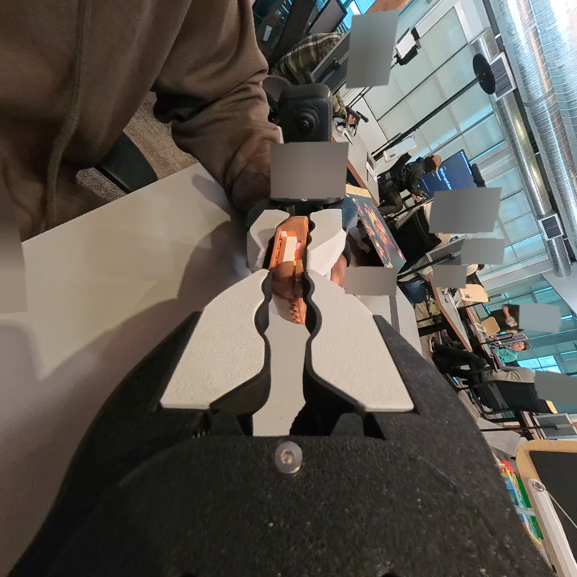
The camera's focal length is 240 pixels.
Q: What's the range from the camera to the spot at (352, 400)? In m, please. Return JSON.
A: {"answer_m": 0.065}
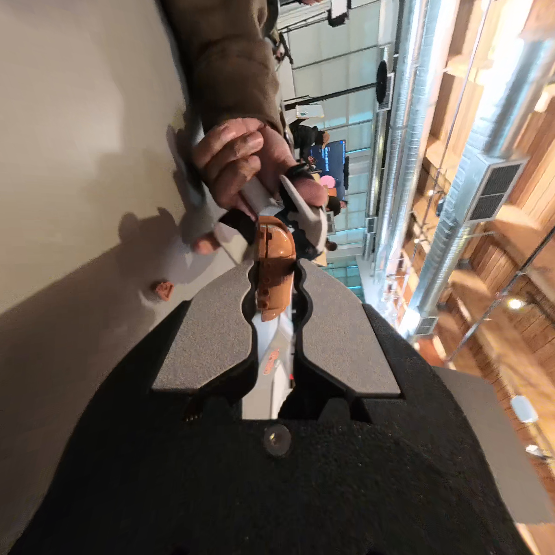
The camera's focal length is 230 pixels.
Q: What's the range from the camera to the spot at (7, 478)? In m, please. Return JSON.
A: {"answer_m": 0.087}
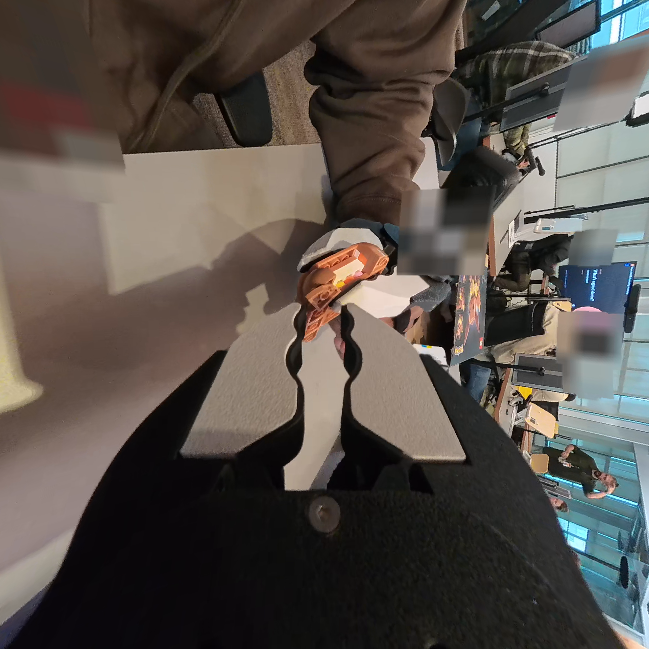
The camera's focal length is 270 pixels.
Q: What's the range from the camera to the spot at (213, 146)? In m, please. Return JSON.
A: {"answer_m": 0.315}
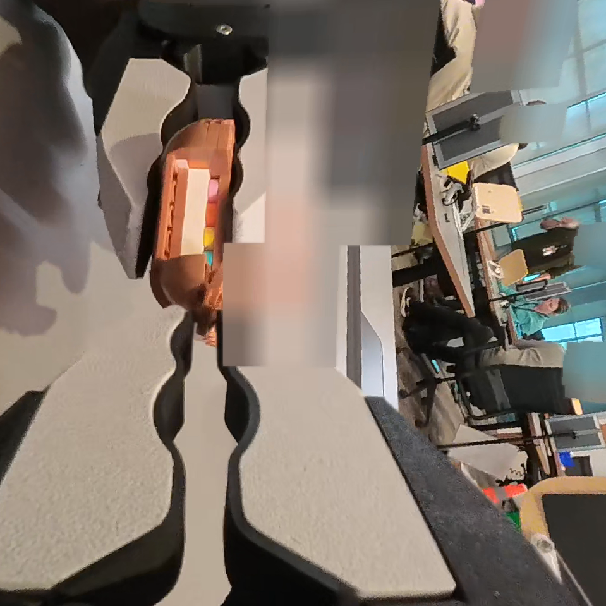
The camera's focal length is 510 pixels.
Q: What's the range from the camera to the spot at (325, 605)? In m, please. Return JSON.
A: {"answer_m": 0.063}
